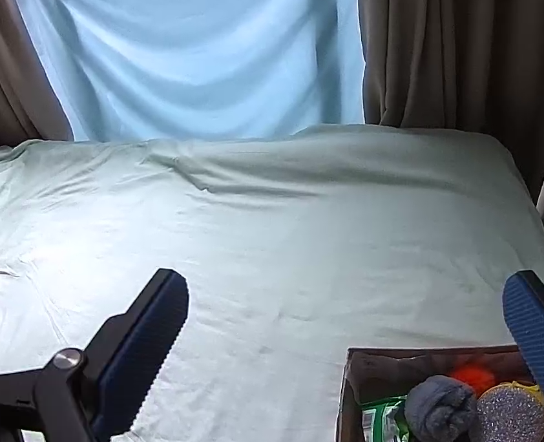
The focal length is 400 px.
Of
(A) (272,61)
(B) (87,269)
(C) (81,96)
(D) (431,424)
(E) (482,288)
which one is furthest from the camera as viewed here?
(C) (81,96)

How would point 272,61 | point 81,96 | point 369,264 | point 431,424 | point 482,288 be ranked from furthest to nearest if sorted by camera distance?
point 81,96 → point 272,61 → point 369,264 → point 482,288 → point 431,424

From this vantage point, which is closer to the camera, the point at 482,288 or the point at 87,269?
the point at 482,288

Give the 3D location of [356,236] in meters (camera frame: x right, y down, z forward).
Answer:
(0.150, 0.028, 0.693)

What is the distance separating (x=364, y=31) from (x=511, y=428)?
30.82 inches

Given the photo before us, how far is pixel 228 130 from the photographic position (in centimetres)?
119.1

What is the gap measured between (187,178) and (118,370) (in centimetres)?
83.3

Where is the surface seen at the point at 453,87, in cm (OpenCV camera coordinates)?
(41.6, -30.3, 80.5)

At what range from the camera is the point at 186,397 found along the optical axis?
1.766ft

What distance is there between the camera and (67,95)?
1.23 m

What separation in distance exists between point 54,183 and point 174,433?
0.79 meters

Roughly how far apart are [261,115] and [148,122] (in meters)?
0.39

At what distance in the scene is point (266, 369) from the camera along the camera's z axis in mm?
553

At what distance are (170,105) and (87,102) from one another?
1.119 ft

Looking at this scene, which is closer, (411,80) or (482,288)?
(482,288)

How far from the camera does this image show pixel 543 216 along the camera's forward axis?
2.825 ft

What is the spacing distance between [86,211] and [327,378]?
2.210 feet

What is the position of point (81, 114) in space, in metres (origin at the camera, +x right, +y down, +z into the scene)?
(-0.700, -0.352, 1.274)

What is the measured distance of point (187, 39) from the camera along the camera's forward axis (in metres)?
1.02

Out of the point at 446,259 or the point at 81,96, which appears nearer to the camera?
the point at 446,259

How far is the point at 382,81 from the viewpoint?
816 millimetres

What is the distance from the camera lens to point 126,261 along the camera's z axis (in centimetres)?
75.4

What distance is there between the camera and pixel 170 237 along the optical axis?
2.571ft
